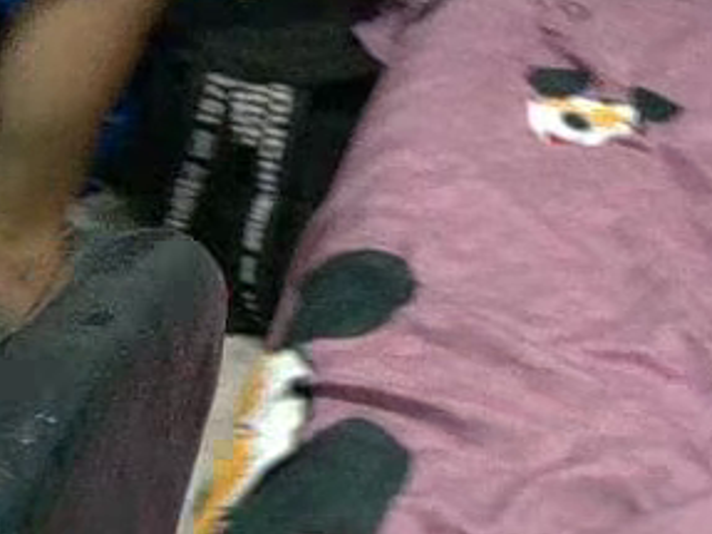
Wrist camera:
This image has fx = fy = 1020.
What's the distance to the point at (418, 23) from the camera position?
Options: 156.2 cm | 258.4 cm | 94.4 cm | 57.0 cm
94.4 cm
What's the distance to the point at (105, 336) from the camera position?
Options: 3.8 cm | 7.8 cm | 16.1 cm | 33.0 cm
7.8 cm
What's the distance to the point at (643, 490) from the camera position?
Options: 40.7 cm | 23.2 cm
40.7 cm
